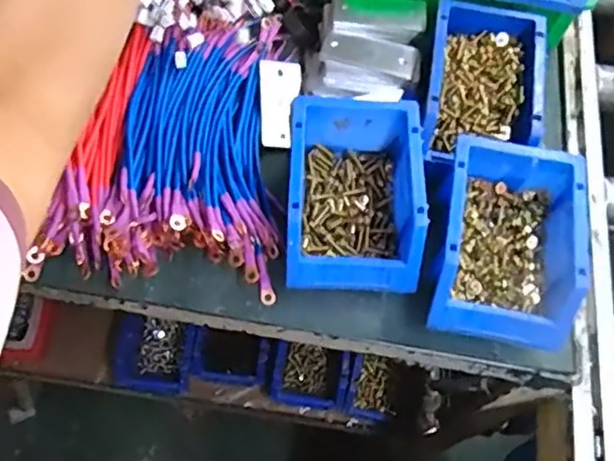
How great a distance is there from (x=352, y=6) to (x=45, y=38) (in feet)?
1.252

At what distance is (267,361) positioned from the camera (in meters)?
0.820

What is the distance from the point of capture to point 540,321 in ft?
1.525

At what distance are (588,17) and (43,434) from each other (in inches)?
44.37

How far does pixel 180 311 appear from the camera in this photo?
0.495 metres

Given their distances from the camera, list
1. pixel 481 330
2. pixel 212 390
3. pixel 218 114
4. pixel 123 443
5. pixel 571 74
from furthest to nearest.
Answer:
pixel 123 443 → pixel 212 390 → pixel 571 74 → pixel 218 114 → pixel 481 330

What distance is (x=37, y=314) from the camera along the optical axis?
826 millimetres

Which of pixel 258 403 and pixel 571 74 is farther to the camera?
pixel 258 403

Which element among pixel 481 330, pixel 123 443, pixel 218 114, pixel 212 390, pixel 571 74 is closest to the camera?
pixel 481 330

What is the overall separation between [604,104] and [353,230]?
349 mm

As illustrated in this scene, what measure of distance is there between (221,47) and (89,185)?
181mm

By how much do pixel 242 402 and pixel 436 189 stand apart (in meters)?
0.480

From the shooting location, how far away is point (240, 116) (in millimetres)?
546

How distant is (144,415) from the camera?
1.158 metres

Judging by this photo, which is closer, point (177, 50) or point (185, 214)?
point (185, 214)

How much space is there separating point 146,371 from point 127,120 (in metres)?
0.445

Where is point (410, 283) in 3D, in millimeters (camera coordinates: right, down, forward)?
(83, 42, 480)

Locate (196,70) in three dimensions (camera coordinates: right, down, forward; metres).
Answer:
(-0.102, -0.147, 0.549)

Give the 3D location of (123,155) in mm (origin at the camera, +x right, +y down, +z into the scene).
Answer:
(-157, -64, 509)

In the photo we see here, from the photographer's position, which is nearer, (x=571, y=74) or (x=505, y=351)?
(x=505, y=351)

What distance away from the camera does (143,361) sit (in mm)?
855

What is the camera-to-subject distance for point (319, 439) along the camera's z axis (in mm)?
1108

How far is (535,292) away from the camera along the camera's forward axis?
47.1cm
